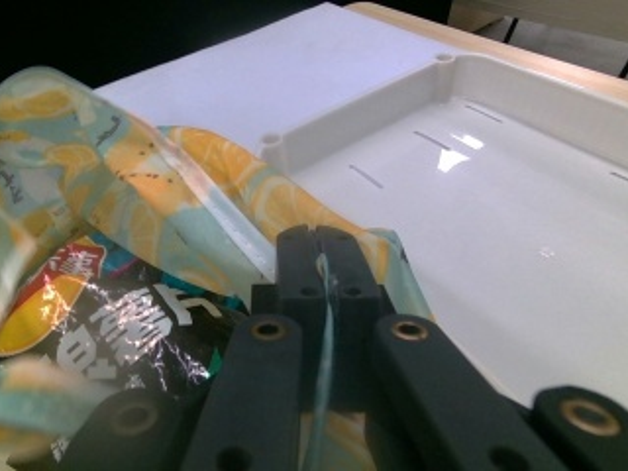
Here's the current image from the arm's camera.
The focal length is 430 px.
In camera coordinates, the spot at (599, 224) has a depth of 10.2 inches.
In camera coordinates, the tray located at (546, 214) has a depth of 10.5 inches.
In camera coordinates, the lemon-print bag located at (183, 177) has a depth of 5.6 inches.
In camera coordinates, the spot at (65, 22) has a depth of 25.2 inches.
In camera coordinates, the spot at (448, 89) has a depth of 14.1 inches.
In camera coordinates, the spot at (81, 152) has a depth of 6.2 inches.
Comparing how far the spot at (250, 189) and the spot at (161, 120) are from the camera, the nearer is the spot at (250, 189).
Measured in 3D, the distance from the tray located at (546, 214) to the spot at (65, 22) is 28.6 inches.
